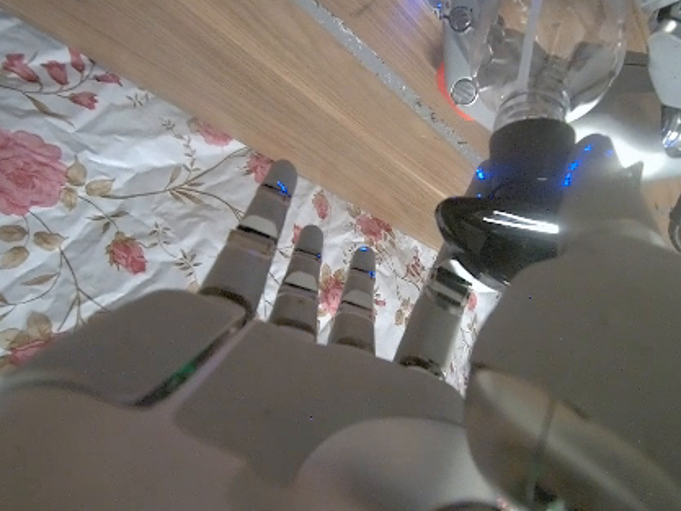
Check whether the distance from the camera to the spot at (180, 93) exceeds 1100 millimeters. Return a boolean.
Answer: false
Check whether the distance from the camera to the spot at (232, 226) exceeds 200 millimeters. Return a boolean.
Answer: true
Check whether the distance from the camera to the spot at (69, 191) exceeds 700 millimeters. Return a boolean.
Answer: false
Check whether the distance from the camera to the spot at (598, 203) exceeds 200 millimeters. Return a boolean.
Answer: false
